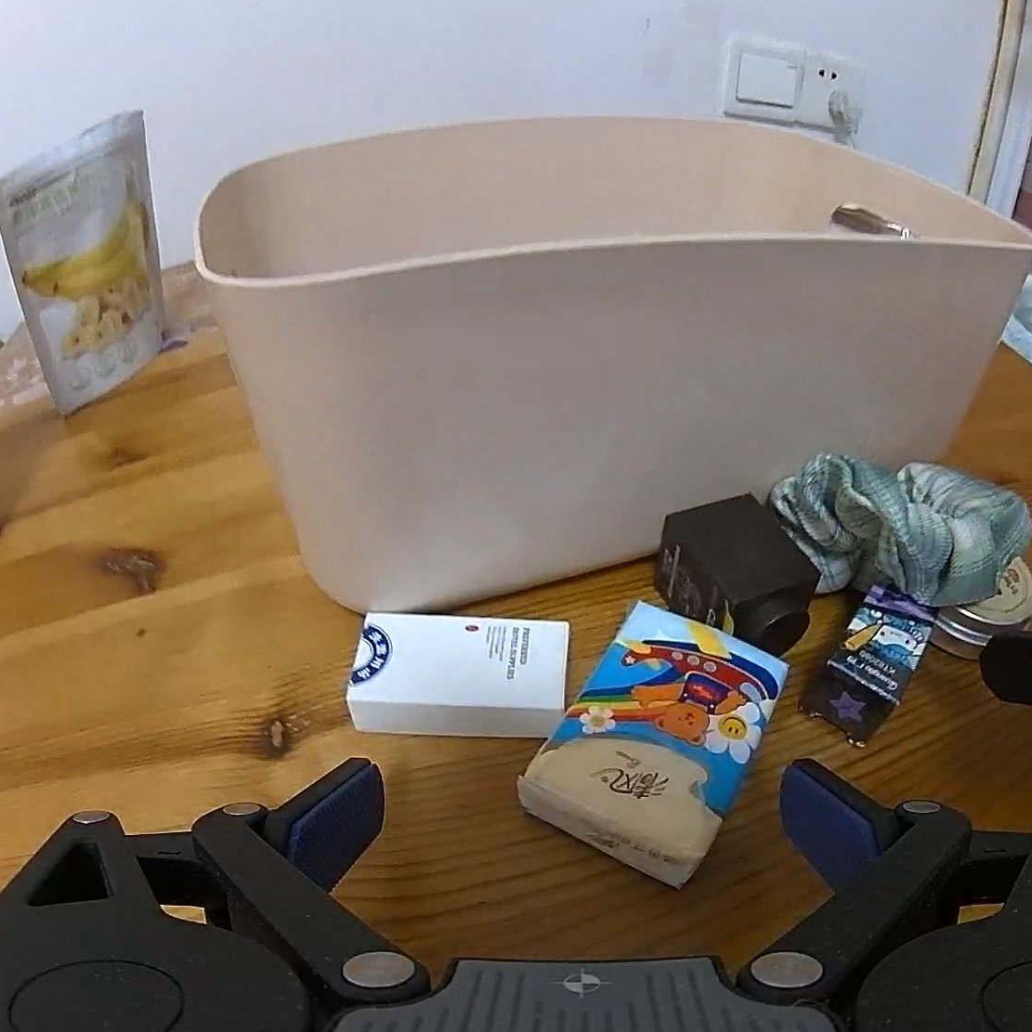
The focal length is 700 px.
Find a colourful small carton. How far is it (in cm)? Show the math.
Location: (644, 764)
Edge pixels: (579, 695), (740, 781)
Span in the image = √((740 - 579)² + (781 - 695)²) = 183 px
True span ≈ 4.6 cm
Distance = focal length × true span / span in the image = 700 × 4.6 / 183 = 17.6 cm
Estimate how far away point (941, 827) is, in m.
0.087
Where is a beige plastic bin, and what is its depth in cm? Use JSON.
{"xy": [504, 344], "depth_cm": 14.2}
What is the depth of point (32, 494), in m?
0.259
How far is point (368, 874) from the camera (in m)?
0.159
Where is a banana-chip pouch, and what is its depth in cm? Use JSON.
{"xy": [76, 223], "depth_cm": 25.3}
